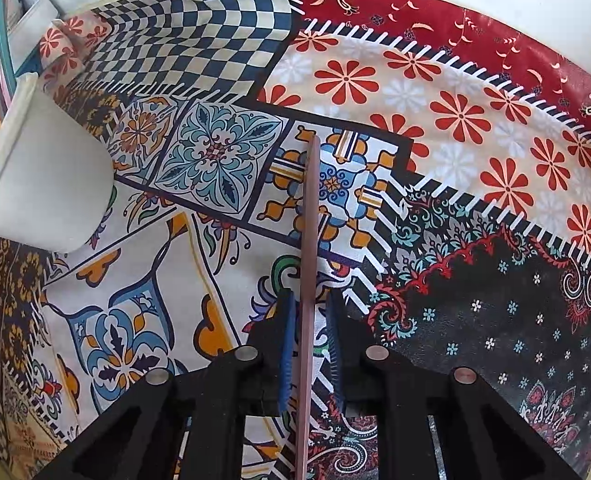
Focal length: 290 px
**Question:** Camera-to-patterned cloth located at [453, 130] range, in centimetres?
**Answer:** 13.9 centimetres

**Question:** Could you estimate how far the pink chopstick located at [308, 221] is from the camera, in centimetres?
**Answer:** 13.4 centimetres

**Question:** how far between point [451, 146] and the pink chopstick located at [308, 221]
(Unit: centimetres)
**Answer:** 9.2 centimetres

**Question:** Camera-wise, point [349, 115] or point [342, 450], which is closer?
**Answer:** Point [342, 450]

